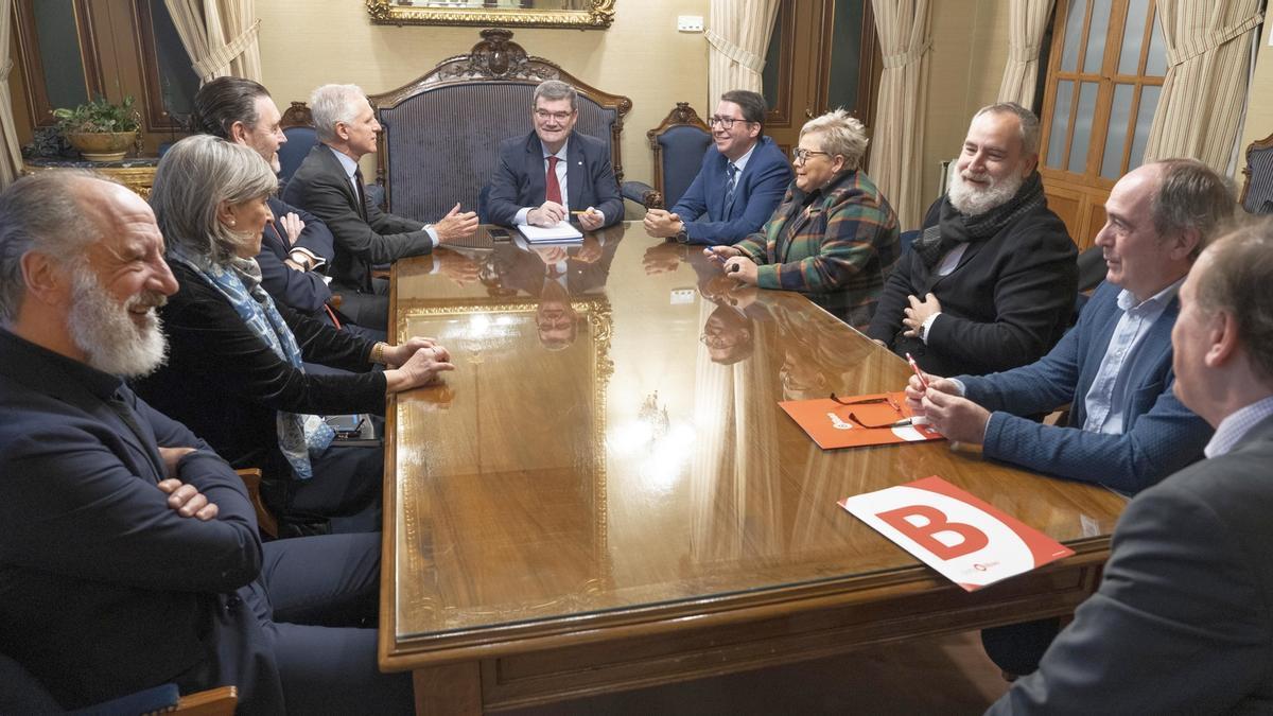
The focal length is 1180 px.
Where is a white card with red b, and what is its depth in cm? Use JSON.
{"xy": [954, 531], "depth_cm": 172.7}
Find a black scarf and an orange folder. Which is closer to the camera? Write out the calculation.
Black scarf: at (975, 224), depth ~ 272.8 cm
Orange folder: at (858, 420), depth ~ 208.3 cm
Compare the depths: 208.3 < 272.8
Closer: orange folder
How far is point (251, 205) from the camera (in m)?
2.27
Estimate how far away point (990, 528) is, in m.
1.73
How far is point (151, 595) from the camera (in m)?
1.62
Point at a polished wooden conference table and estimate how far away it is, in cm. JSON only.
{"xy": [655, 482], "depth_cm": 186.0}
